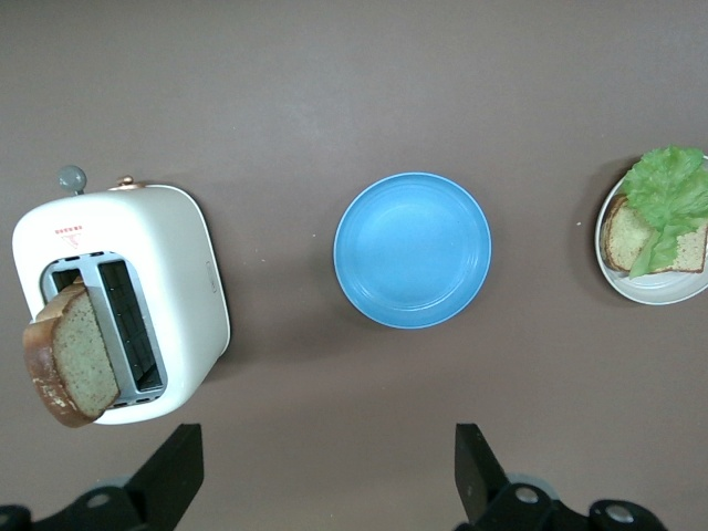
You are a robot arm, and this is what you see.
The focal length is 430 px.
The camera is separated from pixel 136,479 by 5 inches.
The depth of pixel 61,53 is 19 inches.
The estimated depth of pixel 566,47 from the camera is 20 inches.
